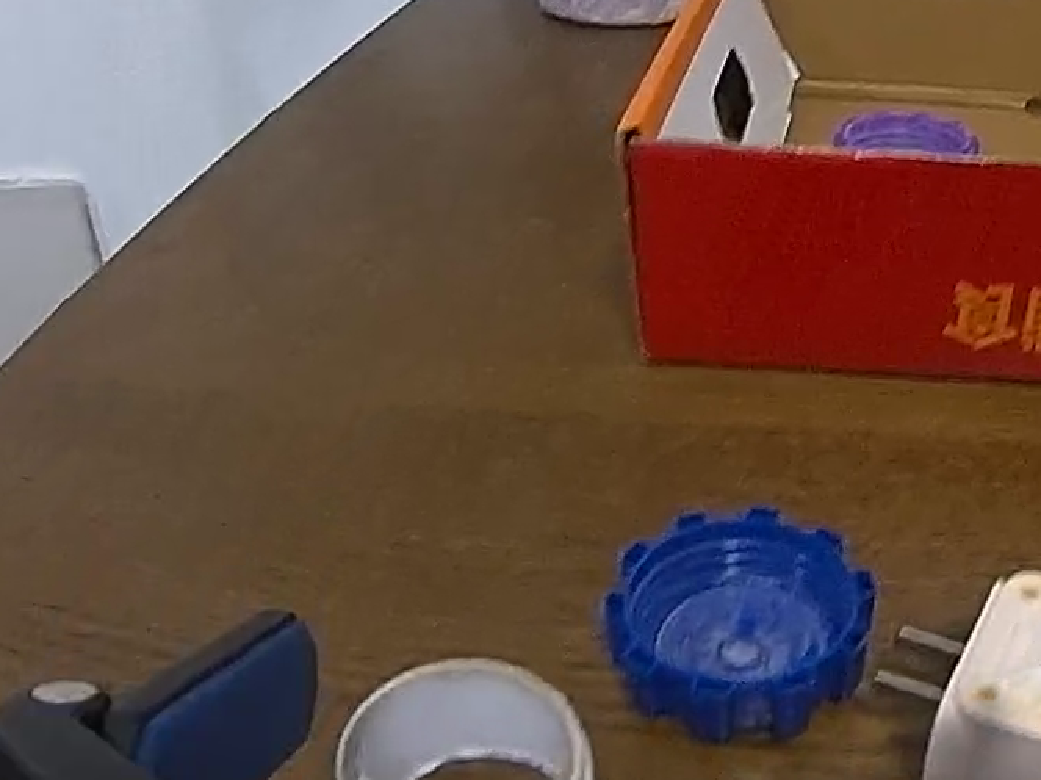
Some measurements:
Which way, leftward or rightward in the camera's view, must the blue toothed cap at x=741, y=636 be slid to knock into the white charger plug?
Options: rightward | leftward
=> rightward
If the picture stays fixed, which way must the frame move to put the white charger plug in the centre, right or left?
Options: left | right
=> right
